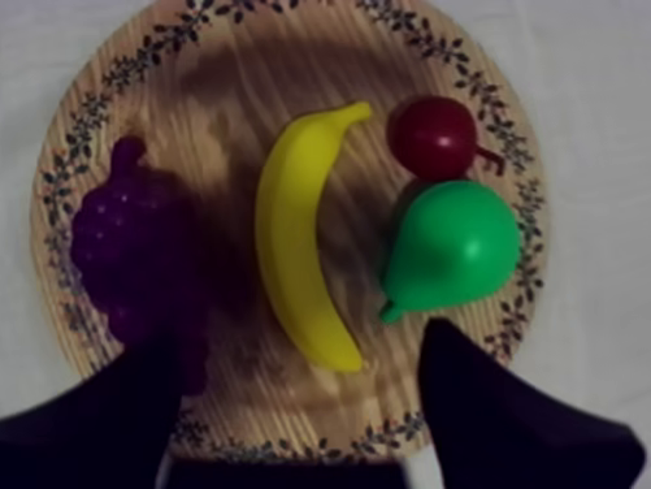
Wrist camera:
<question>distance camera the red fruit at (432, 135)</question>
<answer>24.8 cm.</answer>
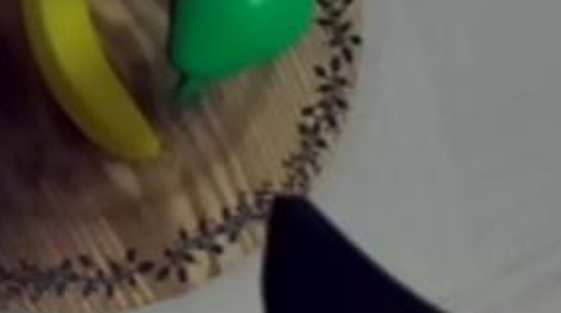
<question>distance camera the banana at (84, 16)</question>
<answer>33.9 cm.</answer>
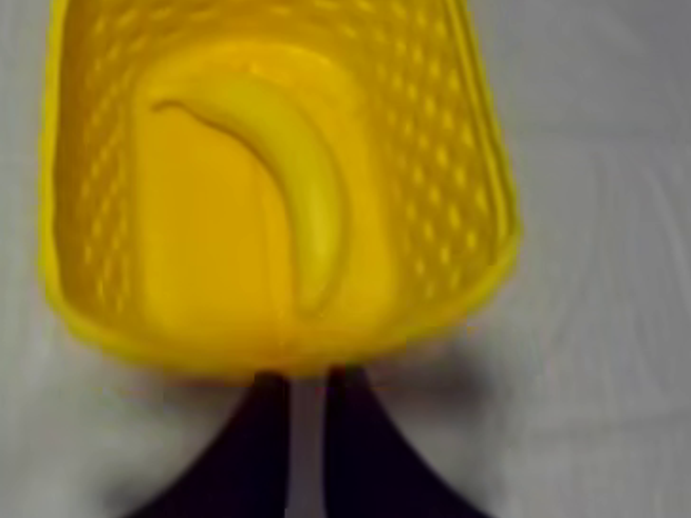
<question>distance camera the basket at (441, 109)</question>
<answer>33.4 cm.</answer>
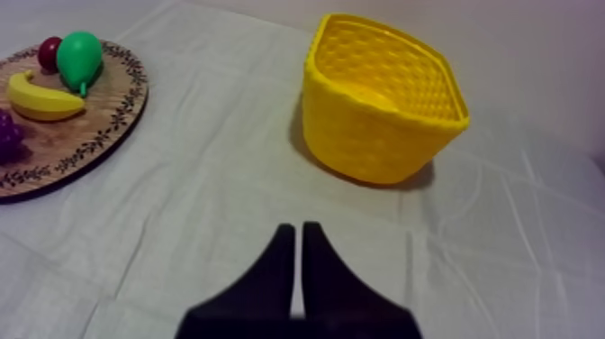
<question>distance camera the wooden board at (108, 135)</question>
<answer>31.8 cm.</answer>
